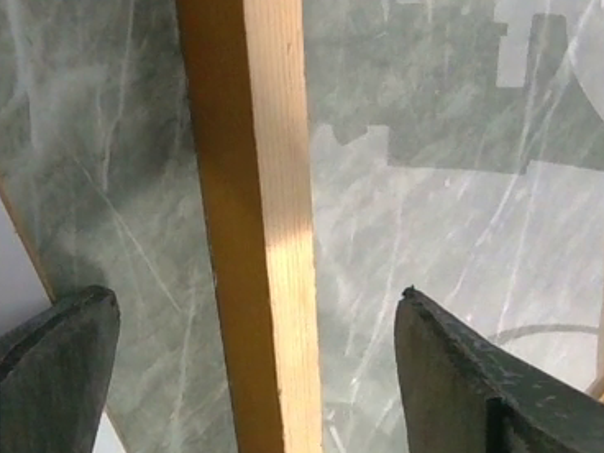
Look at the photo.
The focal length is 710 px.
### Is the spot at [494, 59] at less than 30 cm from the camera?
yep

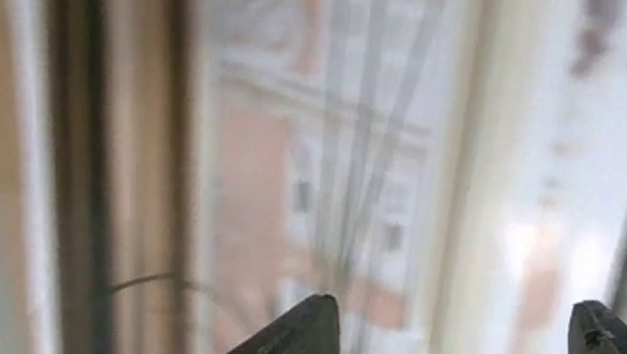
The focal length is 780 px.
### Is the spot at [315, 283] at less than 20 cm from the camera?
nope

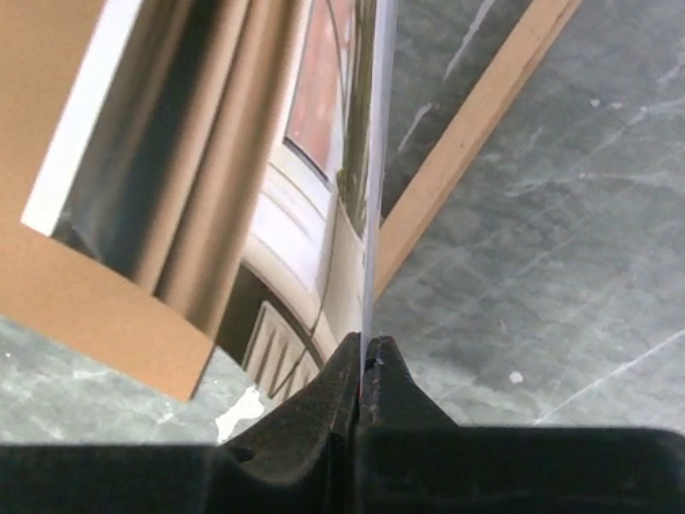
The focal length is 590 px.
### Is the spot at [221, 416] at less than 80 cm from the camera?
yep

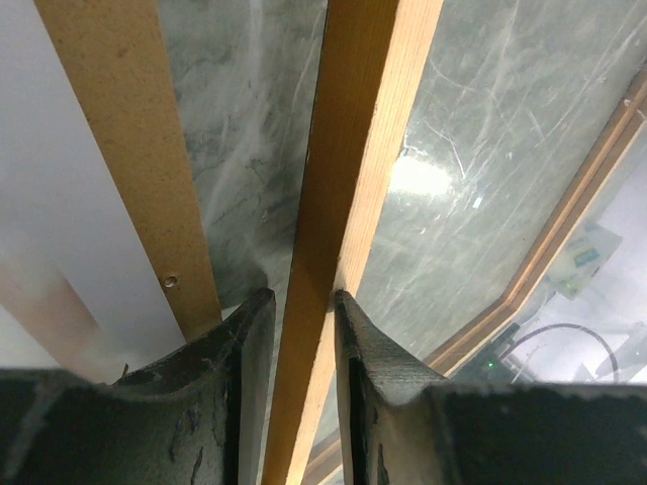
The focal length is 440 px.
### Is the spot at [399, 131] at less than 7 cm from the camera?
nope

